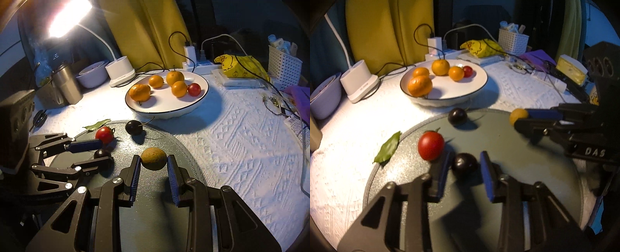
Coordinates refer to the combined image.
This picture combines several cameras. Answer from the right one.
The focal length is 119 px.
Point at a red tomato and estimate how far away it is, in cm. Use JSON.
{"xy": [430, 145], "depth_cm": 11.9}
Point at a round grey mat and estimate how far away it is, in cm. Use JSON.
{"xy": [503, 140], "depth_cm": 15.7}
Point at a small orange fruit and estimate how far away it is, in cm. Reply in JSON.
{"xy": [518, 116], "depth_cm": 13.1}
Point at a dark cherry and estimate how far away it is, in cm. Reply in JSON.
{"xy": [457, 116], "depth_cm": 15.2}
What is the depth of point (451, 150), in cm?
14.4
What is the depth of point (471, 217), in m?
0.093
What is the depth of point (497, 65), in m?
0.336
